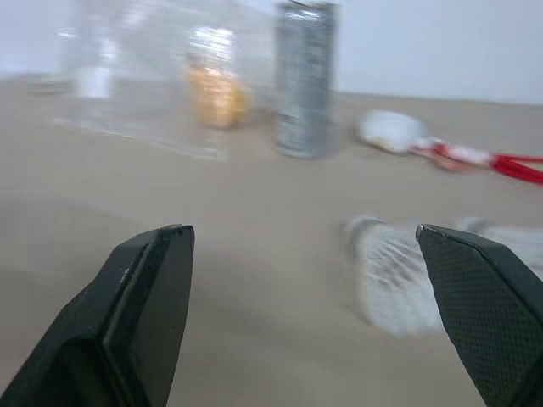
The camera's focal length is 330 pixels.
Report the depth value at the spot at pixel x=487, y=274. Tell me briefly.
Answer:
Roughly 6.9 centimeters.
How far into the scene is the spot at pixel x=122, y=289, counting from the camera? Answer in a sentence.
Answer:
It's 6.1 centimeters away.
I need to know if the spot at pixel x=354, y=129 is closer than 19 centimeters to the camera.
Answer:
No.
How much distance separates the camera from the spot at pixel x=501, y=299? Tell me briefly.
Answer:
6.5 centimeters or so.
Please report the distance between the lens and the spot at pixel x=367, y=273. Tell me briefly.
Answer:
Roughly 20.4 centimeters.
